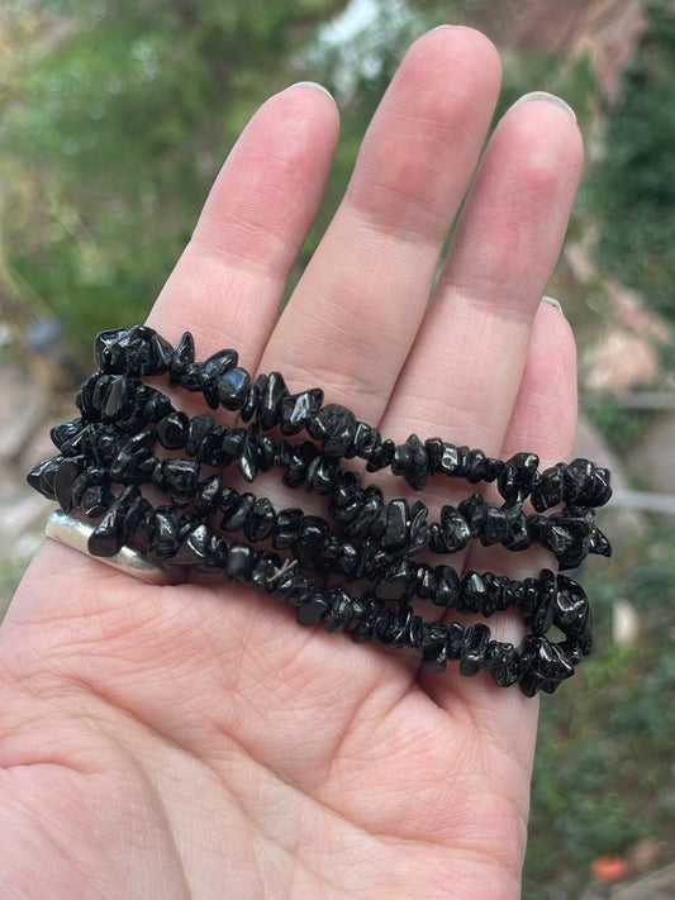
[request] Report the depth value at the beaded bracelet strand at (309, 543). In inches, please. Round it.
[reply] 7 inches from the camera.
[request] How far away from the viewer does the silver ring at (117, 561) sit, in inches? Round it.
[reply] 7 inches, roughly.
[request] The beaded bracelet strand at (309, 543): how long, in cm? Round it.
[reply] Somewhere around 8 centimeters.
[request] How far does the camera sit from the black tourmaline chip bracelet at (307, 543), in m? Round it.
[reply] 0.19 meters.
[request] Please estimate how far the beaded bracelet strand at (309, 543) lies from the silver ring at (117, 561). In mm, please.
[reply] I'd say 28 millimeters.
